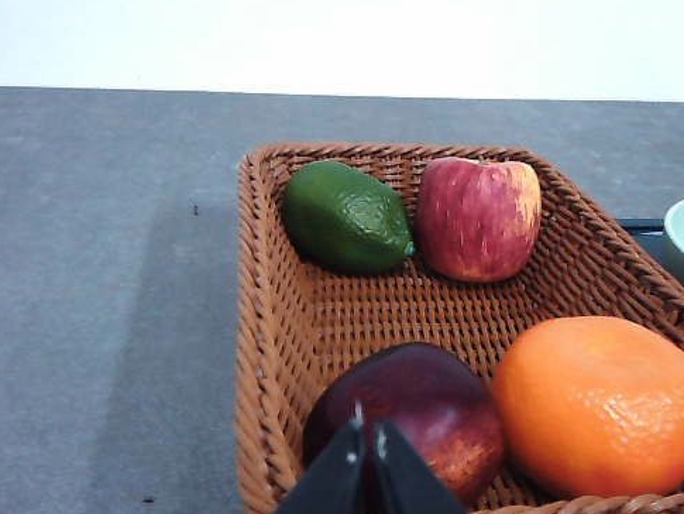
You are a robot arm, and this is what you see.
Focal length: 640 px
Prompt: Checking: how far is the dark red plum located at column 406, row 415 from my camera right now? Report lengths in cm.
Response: 20.0 cm from the camera.

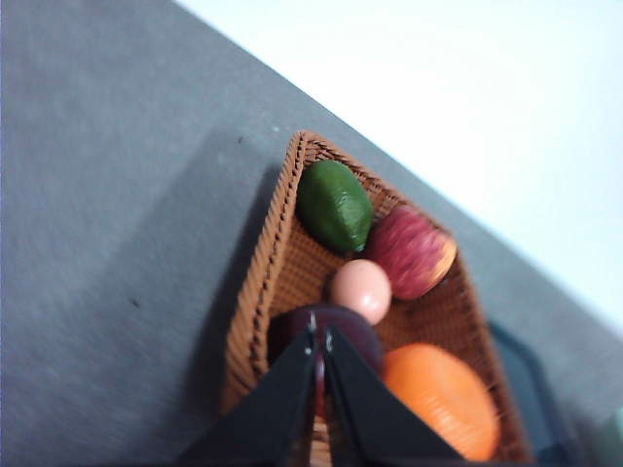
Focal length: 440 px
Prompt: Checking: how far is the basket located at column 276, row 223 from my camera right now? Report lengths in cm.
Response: 25.6 cm from the camera.

